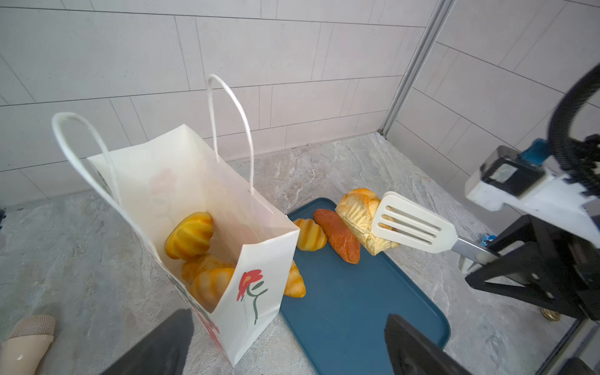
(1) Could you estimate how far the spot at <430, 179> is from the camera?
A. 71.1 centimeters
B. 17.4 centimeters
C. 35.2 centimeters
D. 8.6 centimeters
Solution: A.
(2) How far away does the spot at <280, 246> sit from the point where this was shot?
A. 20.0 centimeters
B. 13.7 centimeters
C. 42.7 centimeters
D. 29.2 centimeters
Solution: A.
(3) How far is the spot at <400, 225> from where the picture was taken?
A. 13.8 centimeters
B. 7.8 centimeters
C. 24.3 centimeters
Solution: C.
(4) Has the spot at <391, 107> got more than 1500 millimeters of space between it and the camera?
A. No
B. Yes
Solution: A.
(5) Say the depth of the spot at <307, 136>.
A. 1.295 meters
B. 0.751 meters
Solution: B.
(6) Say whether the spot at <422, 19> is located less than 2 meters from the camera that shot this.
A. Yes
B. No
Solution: A.
